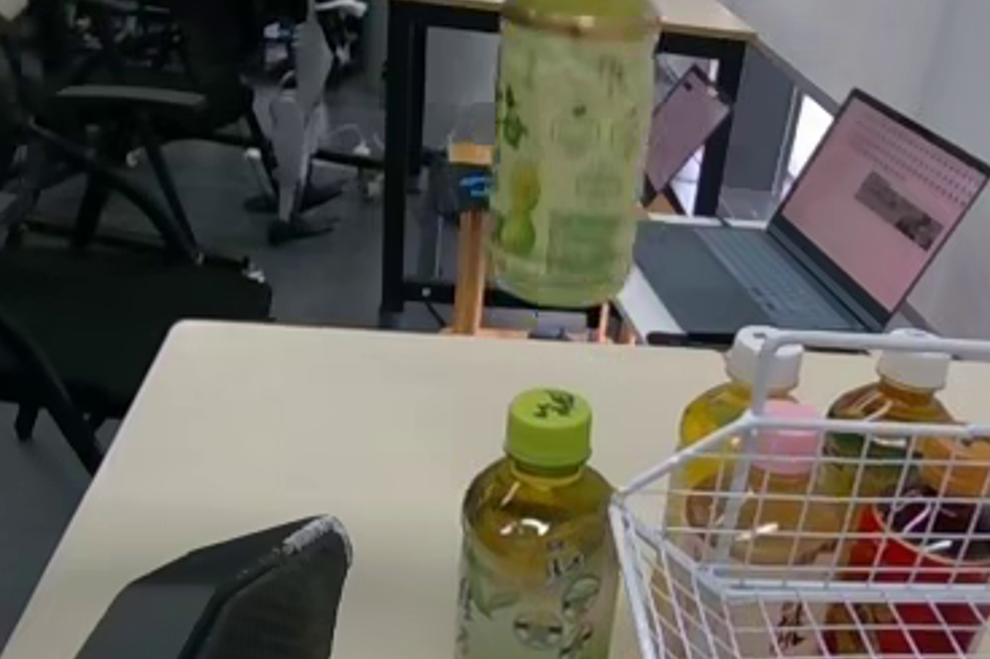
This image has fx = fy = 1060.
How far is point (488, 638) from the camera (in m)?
0.386
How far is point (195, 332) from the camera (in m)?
0.694
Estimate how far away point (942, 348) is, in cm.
26.4
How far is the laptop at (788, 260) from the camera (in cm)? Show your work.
True size ≈ 35.5 cm
Edge pixels: (684, 326), (965, 150)
Apparent size = sqrt((965 - 684)^2 + (326 - 150)^2) = 332 px
Distance = focal length * true size / apparent size = 1060 * 35.5 / 332 = 113.3 cm
